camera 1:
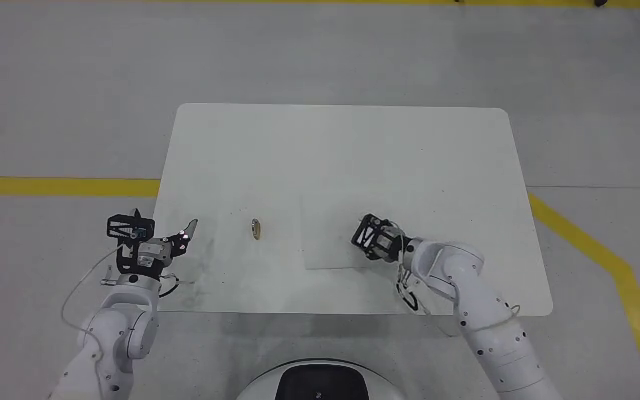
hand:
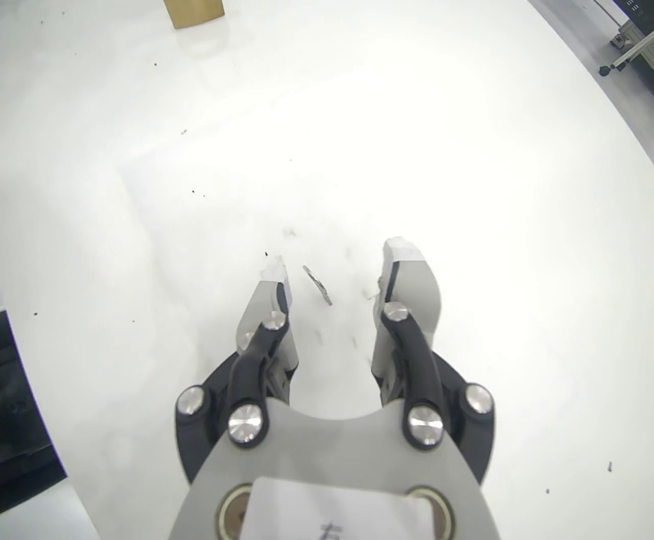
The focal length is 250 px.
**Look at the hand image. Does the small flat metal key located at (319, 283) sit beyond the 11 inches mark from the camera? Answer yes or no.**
no

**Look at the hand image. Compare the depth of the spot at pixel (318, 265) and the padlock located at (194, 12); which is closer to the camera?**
the spot at pixel (318, 265)

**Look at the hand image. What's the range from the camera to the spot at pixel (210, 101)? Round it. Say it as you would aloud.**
seven inches

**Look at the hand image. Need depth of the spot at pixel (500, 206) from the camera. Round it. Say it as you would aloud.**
seven inches

